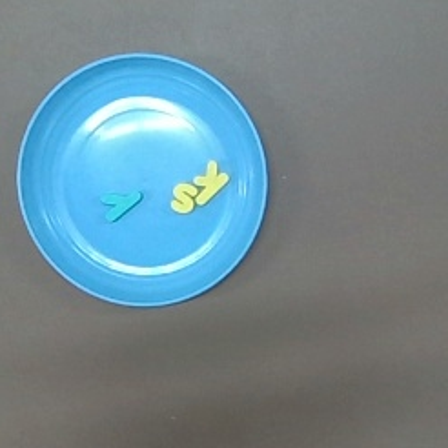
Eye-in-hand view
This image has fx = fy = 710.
Q1. the blue plate, width
Give it in centimeters. Just the number.
A1. 19.7

Q2. Distance of the blue plate from the lens? Give it in centimeters. Just the number.
A2. 57.0

